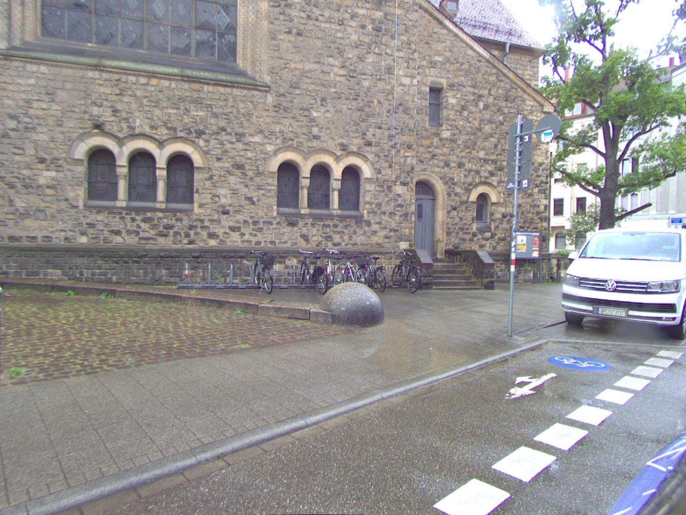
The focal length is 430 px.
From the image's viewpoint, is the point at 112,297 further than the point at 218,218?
No

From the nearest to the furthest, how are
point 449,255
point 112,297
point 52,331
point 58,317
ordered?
point 52,331, point 58,317, point 112,297, point 449,255

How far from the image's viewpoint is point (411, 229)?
14.4m

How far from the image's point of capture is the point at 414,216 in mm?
15899

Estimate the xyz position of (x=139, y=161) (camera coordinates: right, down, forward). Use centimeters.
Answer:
(-585, -266, 1190)

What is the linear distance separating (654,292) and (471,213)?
30.1 feet

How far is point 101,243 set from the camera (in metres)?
11.3

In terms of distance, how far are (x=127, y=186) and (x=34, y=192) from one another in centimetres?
225

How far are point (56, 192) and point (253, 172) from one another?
17.3 feet

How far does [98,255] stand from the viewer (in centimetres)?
1116

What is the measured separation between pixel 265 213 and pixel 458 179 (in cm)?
761

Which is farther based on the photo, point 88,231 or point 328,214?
point 328,214

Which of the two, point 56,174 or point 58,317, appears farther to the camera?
point 56,174

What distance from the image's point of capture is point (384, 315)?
8.07 metres

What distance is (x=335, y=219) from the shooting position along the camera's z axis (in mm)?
13516

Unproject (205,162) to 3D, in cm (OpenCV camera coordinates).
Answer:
(-400, -264, 1211)

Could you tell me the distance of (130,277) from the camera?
1144cm

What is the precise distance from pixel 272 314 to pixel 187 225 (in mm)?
5367

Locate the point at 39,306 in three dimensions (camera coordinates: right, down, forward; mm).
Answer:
(-5478, 851, 7394)

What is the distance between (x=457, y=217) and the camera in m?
16.2

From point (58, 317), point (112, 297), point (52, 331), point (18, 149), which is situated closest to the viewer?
point (52, 331)

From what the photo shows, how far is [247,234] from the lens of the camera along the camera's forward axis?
12.6 m

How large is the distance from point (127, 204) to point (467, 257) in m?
10.9
